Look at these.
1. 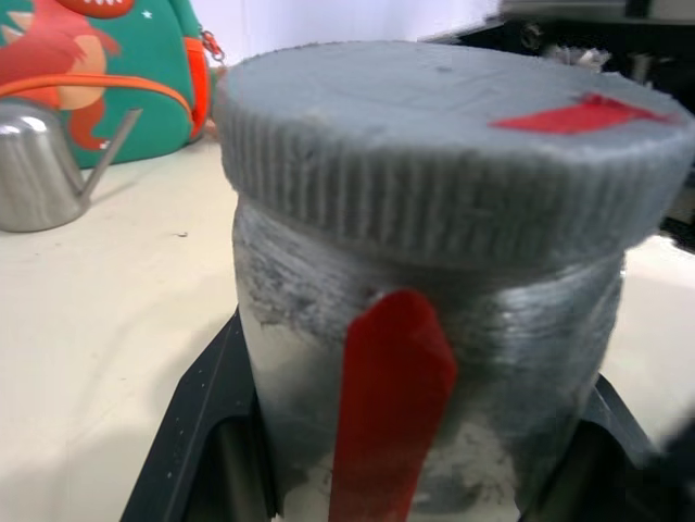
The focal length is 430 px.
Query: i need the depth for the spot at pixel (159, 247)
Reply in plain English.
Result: The range from the camera to the spot at pixel (159, 247) is 30.6 centimetres.
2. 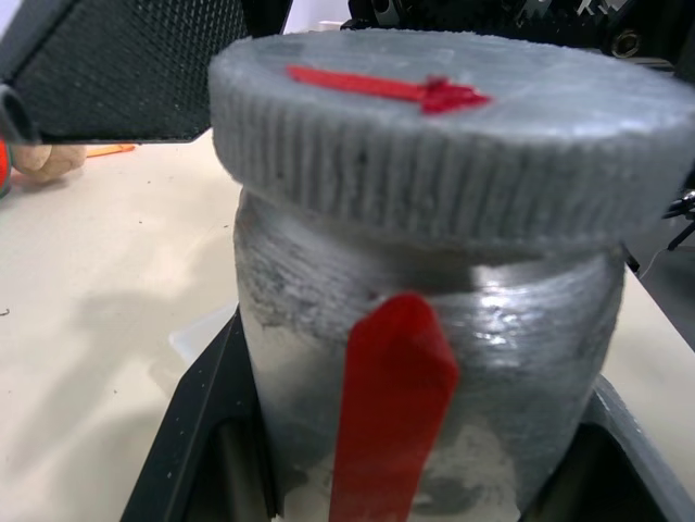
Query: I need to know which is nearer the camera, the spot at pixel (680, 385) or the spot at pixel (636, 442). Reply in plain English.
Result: In the depth comparison of the spot at pixel (680, 385) and the spot at pixel (636, 442), the closer one is the spot at pixel (636, 442).
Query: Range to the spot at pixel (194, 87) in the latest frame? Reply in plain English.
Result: The spot at pixel (194, 87) in the latest frame has a depth from the camera of 7.1 centimetres.
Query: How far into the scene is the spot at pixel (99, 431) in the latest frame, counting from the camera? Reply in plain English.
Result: The camera's distance to the spot at pixel (99, 431) in the latest frame comes out to 21.3 centimetres.
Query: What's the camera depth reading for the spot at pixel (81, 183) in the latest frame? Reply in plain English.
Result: The estimated depth of the spot at pixel (81, 183) in the latest frame from the camera is 41.8 centimetres.
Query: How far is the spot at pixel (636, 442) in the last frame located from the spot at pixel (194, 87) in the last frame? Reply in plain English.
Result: The Euclidean distance from the spot at pixel (636, 442) in the last frame to the spot at pixel (194, 87) in the last frame measures 8.7 centimetres.
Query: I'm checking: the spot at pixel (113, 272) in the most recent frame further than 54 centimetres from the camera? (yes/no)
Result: No.
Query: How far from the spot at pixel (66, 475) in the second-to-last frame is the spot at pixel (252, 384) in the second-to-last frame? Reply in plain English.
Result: The spot at pixel (66, 475) in the second-to-last frame lies at a distance from the spot at pixel (252, 384) in the second-to-last frame of about 16.4 centimetres.
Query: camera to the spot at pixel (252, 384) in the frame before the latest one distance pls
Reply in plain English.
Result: The range from the camera to the spot at pixel (252, 384) in the frame before the latest one is 6.4 centimetres.
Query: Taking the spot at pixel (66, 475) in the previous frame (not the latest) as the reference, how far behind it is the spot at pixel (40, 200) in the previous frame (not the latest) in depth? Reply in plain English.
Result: The spot at pixel (40, 200) in the previous frame (not the latest) sits deeper in the scene than the spot at pixel (66, 475) in the previous frame (not the latest), by 12.8 centimetres.
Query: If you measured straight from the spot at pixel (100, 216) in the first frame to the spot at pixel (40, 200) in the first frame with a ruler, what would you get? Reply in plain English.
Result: Between the spot at pixel (100, 216) in the first frame and the spot at pixel (40, 200) in the first frame, the distance is 3.9 centimetres.
